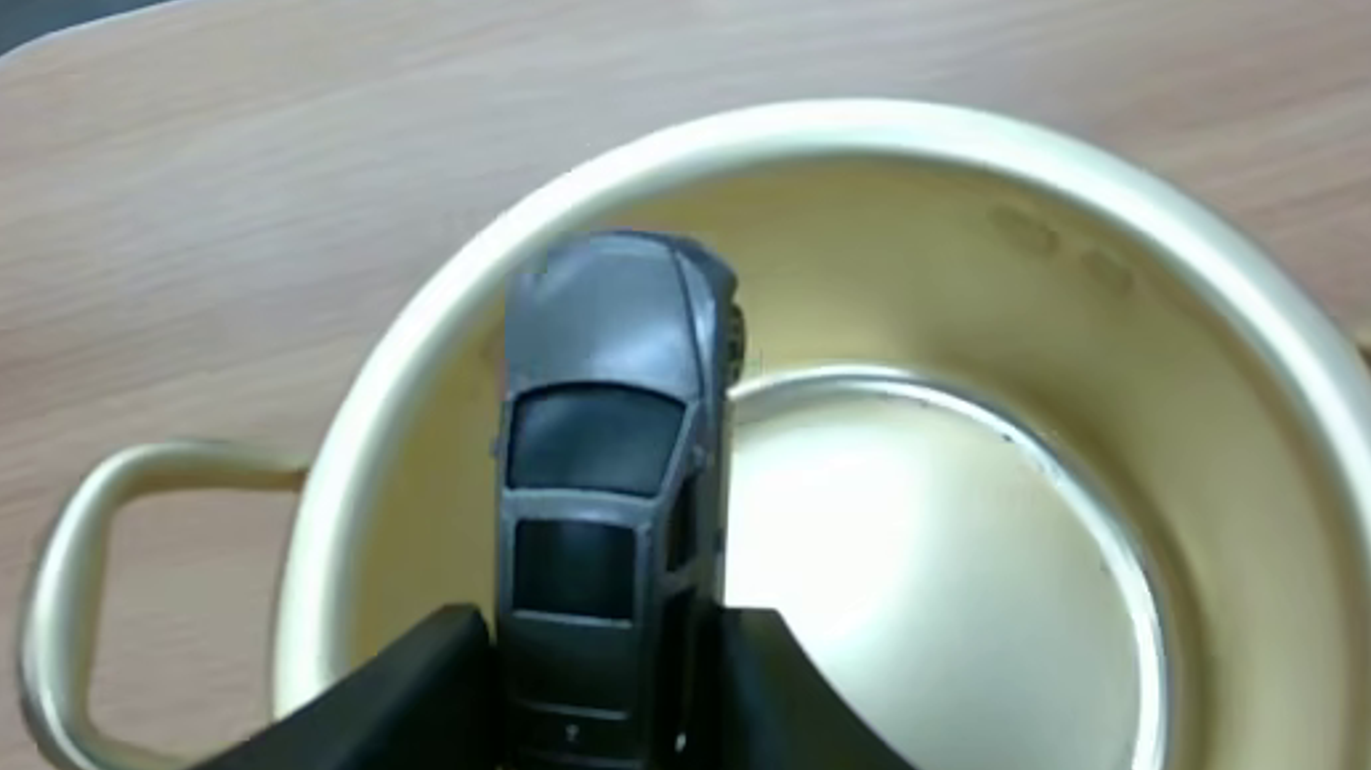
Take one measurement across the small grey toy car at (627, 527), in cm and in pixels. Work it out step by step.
Physical span: about 2.4 cm
Opposite edges: (499, 520), (722, 533)
Span in pixels = sqrt((722 - 499)^2 + (533 - 520)^2) = 223 px
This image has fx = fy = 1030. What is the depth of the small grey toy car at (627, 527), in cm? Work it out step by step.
Depth = focal length * physical span / span in pixels = 1030 * 2.4 / 223 = 11.1 cm
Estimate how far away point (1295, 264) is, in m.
0.230
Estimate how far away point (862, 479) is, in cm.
21.6
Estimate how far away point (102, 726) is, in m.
0.221
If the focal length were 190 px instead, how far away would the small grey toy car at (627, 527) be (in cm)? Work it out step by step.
Depth = focal length * physical span / span in pixels = 190 * 2.4 / 223 = 2.0 cm
